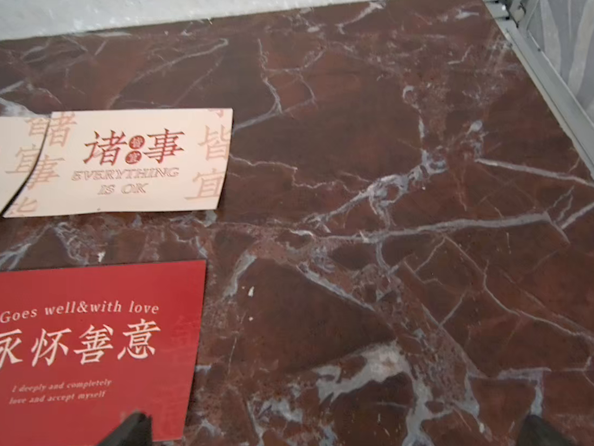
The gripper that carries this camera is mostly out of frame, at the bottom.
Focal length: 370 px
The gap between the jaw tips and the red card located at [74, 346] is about 188mm.
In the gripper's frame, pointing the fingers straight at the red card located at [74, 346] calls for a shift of 149mm to the left and 66mm down.
